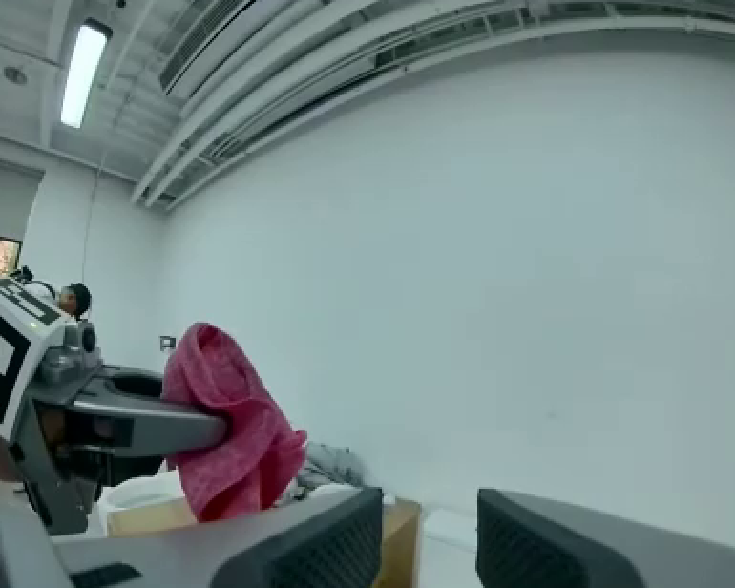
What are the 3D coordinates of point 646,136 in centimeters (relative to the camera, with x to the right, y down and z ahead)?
(90.0, -59.4, 66.5)

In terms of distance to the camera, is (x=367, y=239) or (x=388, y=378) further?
(x=367, y=239)

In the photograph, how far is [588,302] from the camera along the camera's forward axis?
0.70 meters

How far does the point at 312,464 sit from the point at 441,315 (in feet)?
2.43

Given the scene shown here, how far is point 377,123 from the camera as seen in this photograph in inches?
57.52

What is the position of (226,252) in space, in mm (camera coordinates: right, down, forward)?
(-1061, -324, 2148)

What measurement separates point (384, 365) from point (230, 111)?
1.96m

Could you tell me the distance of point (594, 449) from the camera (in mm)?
578

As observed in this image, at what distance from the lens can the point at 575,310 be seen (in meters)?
0.72

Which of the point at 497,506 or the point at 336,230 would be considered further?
the point at 336,230

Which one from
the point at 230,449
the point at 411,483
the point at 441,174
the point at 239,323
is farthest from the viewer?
the point at 239,323

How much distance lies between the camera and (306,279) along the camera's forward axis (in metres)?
1.49

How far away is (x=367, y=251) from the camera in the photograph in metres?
1.27

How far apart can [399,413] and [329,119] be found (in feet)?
5.73

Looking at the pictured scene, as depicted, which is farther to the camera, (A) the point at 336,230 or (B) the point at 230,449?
(A) the point at 336,230

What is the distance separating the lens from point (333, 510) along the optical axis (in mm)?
79

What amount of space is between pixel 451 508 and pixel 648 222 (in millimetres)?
1150

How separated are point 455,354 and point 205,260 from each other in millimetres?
2284

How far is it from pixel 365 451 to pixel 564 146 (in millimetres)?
1385

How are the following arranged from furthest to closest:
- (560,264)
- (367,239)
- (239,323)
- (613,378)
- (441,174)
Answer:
1. (239,323)
2. (367,239)
3. (441,174)
4. (560,264)
5. (613,378)

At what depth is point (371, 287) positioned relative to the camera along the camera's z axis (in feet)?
3.98

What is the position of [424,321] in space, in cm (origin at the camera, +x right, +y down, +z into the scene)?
(20.6, 9.8, 102.4)

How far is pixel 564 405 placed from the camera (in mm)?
668
